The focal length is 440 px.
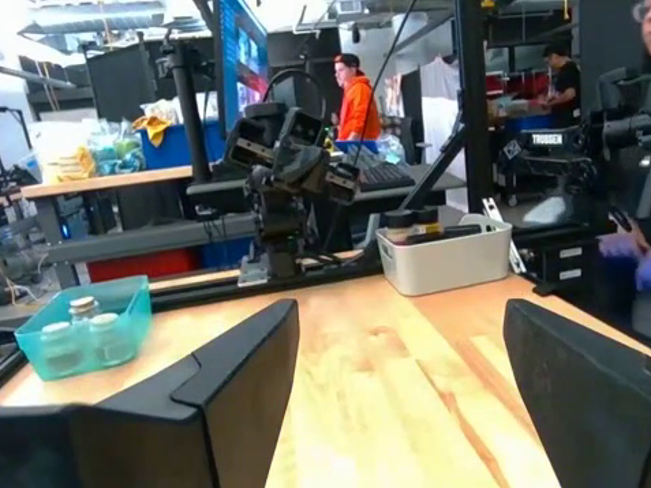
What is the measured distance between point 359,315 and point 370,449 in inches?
10.57

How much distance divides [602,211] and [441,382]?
57.6 centimetres

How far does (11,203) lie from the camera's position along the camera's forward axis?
14.208 feet

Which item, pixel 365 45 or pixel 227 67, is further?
pixel 365 45

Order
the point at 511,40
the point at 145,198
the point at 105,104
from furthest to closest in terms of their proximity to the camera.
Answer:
1. the point at 511,40
2. the point at 105,104
3. the point at 145,198

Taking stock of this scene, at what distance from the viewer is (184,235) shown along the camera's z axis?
2.289 m

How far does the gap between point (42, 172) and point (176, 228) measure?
0.637 m

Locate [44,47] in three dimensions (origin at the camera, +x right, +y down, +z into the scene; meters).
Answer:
(-2.994, -2.109, 4.943)

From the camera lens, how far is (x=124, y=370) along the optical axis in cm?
55.8

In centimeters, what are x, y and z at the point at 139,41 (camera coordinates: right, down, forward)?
(-109.7, -120.5, 271.2)

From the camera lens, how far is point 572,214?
83.5 cm

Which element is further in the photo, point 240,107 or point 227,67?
point 240,107

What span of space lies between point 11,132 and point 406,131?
4.233 m

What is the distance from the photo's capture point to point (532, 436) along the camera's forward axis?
0.338m

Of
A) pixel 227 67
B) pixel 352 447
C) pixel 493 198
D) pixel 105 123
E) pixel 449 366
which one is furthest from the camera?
pixel 105 123

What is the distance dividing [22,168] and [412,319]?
547.1 cm

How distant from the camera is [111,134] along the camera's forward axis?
230.0 cm

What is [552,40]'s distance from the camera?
4624 millimetres

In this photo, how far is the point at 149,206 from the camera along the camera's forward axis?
257.3 centimetres

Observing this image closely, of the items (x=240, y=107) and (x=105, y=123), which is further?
(x=105, y=123)

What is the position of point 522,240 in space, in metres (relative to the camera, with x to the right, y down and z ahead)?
(0.369, -0.006, 0.803)

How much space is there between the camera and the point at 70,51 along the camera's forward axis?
501.4 centimetres

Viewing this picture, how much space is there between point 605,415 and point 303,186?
524 mm
